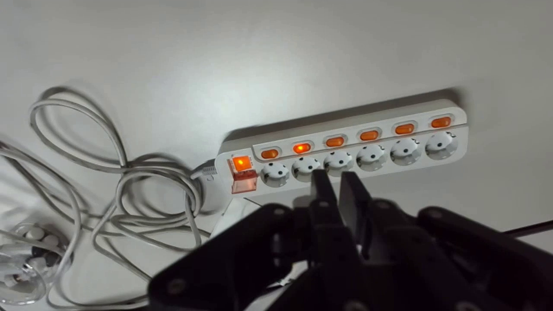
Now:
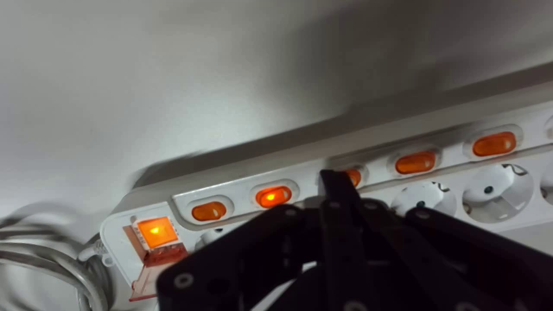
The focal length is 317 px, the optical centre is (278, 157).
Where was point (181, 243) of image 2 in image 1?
[253, 169]
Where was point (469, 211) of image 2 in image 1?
[393, 160]
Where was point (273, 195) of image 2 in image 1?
[301, 147]
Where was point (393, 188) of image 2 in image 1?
[359, 147]
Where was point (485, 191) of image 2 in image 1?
[404, 151]
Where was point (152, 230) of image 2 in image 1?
[239, 162]
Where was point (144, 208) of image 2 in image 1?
[238, 151]
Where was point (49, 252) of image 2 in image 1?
[175, 173]
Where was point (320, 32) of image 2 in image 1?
[329, 70]
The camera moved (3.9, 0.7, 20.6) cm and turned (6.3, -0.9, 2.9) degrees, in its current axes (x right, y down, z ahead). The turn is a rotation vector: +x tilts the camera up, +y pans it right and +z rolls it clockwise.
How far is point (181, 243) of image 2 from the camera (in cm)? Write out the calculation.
In image 1: (253, 169)
Lens distortion: small
With the camera's turn undone = (253, 169) rotated by (-6.3, 0.9, -2.9) degrees = (259, 205)
Shift in x = 259 - 181 = 78 px
Pixels from centre = 259 - 278 = -19 px
Depth = (focal length · move right - pixels from centre · move ahead) / shift = (317 · 3.9 - (-19) · 20.6) / 78 = (1236.3 - (-391.4)) / 78 = 1627.7 / 78 = 20.9 cm
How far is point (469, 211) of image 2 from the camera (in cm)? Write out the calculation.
In image 1: (393, 160)
Lens distortion: small
With the camera's turn undone = (393, 160) rotated by (-6.3, 0.9, -2.9) degrees = (400, 189)
Shift in x = 400 - 469 = -69 px
Pixels from centre = 400 - 278 = 122 px
Depth = (focal length · move right - pixels from centre · move ahead) / shift = (317 · 3.9 - 122 · 20.6) / (-69) = (1236.3 - 2513.2) / (-69) = -1276.9 / (-69) = 18.5 cm
